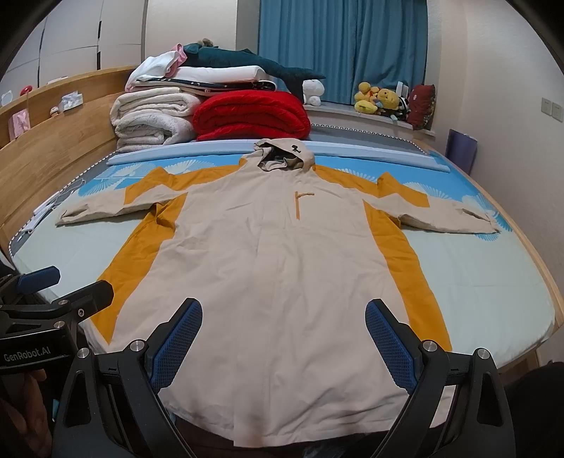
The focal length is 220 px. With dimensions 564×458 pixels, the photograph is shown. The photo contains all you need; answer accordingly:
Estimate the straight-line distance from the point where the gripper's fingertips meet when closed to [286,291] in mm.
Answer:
183

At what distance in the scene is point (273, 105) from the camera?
2.744 feet

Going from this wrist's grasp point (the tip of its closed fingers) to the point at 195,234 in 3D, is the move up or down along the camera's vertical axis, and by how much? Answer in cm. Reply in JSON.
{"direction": "up", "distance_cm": 4.6}

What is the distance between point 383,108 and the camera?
125.4cm

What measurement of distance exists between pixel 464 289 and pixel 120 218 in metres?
0.850

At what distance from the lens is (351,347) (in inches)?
9.92

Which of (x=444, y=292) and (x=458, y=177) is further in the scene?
(x=458, y=177)

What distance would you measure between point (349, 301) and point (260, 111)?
34.99 inches

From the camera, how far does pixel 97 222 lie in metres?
0.463

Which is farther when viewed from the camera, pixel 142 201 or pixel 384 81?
pixel 384 81

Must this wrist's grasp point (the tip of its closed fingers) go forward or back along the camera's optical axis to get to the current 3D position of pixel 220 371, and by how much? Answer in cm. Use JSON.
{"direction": "forward", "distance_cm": 9.4}

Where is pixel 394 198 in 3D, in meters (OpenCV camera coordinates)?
(0.304, -0.111, 0.533)

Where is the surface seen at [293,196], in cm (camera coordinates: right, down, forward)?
(2.6, -10.9, 55.3)

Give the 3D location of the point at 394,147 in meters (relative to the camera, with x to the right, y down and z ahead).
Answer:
(0.678, -0.560, 1.116)

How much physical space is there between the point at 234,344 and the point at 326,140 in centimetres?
108.7

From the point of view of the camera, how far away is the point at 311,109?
1.276 meters

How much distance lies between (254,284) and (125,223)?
1.370ft

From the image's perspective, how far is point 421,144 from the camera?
3.853 ft

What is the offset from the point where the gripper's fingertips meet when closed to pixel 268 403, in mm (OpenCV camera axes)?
(-18, 155, 71)

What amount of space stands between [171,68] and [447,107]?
1.761 metres

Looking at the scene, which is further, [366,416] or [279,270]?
[279,270]

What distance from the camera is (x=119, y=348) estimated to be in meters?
0.217

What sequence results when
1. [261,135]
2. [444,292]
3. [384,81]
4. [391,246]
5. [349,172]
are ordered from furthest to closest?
[384,81], [261,135], [349,172], [391,246], [444,292]

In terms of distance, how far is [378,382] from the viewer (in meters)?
0.213

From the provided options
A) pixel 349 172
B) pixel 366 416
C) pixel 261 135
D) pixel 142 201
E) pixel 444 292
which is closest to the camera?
pixel 366 416

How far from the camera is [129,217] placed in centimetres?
47.9

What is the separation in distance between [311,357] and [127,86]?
1.520 meters
